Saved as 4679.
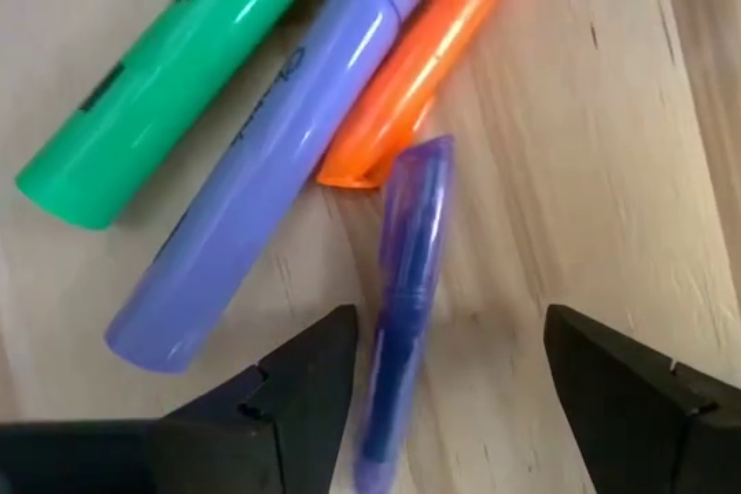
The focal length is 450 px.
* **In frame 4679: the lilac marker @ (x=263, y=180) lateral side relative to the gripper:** Left
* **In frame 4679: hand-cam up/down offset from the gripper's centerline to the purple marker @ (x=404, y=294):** Up by 13 mm
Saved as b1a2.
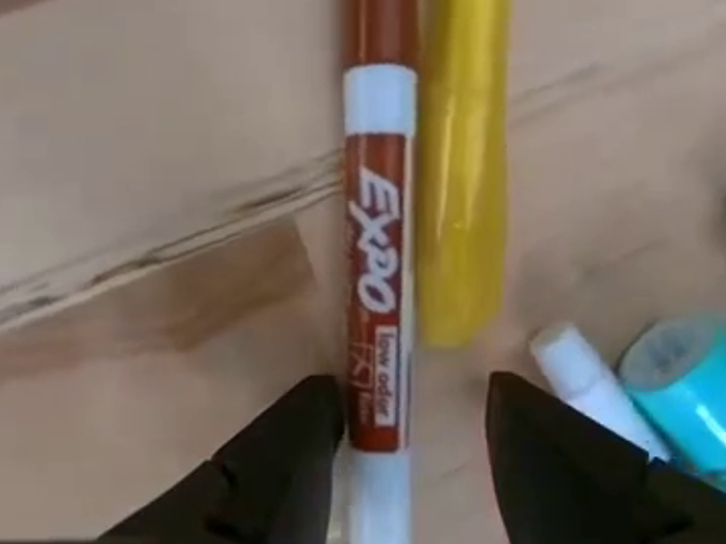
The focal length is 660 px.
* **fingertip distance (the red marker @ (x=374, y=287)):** 24 mm
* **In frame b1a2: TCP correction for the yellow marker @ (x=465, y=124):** Right by 7 mm and up by 44 mm
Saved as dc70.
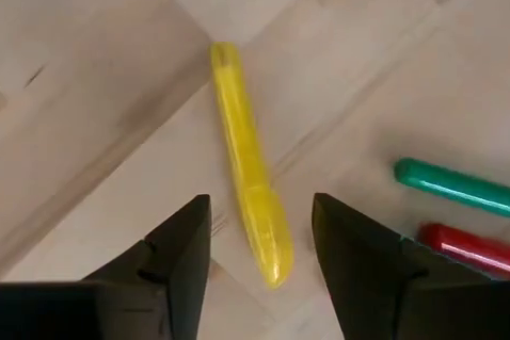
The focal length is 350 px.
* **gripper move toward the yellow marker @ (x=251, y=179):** Left by 3 mm, up by 3 mm and forward by 15 mm
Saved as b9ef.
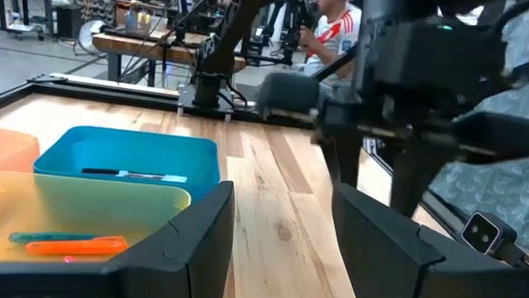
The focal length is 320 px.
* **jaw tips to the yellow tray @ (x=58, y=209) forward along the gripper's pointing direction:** 169 mm
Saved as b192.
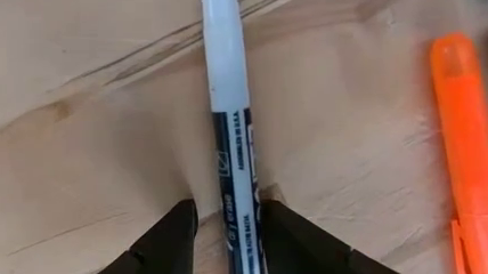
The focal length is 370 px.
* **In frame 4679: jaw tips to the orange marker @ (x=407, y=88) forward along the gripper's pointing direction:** 6 mm
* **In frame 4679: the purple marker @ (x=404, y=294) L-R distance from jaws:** Left by 11 mm
